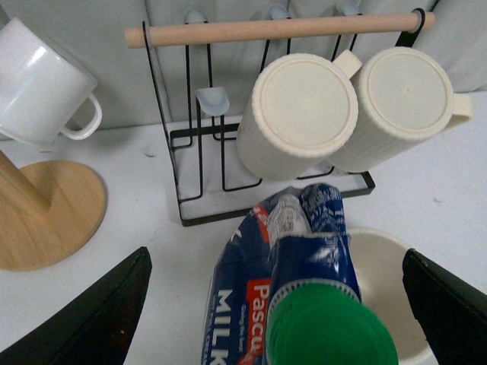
### Towing the small white glossy mug at pixel column 42, row 84 and the green cap at pixel column 331, row 334 away from the lens together, is the small white glossy mug at pixel column 42, row 84 the trailing one?
no

### First claim: the green cap at pixel column 331, row 334 is not nearer the camera than the small white glossy mug at pixel column 42, row 84. Second claim: the small white glossy mug at pixel column 42, row 84 is not nearer the camera than the green cap at pixel column 331, row 334. Which is mistaken, the first claim or the second claim?
the first claim

### Sweeping upward from the bottom border of the picture, would the small white glossy mug at pixel column 42, row 84 be reached after the green cap at pixel column 331, row 334?
yes

### To hide the small white glossy mug at pixel column 42, row 84, which half of the photo should you cover, the left or right?
left

### Suppose the left side of the image were blacked out. Would the green cap at pixel column 331, row 334 be hidden?
no

### If you nudge a selection box from the green cap at pixel column 331, row 334 to the small white glossy mug at pixel column 42, row 84 on this image using arrow keys, do you press left or right?
left

